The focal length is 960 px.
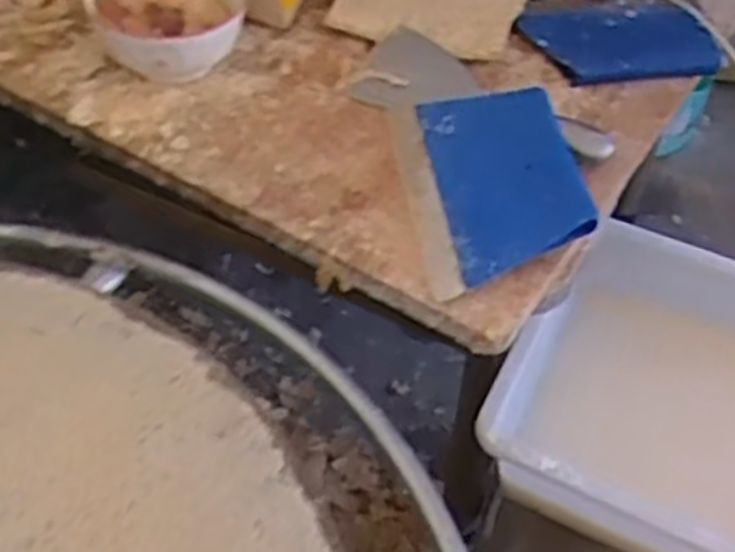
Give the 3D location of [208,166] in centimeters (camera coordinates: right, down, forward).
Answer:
(-11.5, -7.9, 70.6)

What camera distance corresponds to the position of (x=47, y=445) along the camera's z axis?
53.3 cm

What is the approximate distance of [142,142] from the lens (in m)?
0.732

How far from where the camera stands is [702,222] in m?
1.504

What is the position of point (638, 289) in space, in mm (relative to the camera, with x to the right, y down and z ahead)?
(251, 13, 874)

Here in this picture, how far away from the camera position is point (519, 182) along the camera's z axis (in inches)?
26.59

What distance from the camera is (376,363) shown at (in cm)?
129.4

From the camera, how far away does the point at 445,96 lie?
0.767 m

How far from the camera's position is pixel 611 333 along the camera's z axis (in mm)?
889

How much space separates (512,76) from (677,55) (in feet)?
0.469

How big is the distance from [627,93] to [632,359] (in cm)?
25.5

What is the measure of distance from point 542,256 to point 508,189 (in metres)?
0.057

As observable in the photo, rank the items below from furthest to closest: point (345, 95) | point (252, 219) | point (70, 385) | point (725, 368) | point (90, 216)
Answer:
point (90, 216) → point (725, 368) → point (345, 95) → point (252, 219) → point (70, 385)

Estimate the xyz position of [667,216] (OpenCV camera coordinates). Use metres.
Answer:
(0.476, -0.094, 1.492)

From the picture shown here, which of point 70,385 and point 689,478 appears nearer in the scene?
point 70,385

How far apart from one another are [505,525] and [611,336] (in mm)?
282

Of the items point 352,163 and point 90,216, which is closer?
point 352,163

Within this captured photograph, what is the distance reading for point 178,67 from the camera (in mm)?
746

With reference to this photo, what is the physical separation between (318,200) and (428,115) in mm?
121

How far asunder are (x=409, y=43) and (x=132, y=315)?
1.198ft

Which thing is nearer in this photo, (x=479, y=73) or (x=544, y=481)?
(x=544, y=481)

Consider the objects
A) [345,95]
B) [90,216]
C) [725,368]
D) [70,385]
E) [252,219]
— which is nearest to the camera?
[70,385]

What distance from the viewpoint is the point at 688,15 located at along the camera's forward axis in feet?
2.838
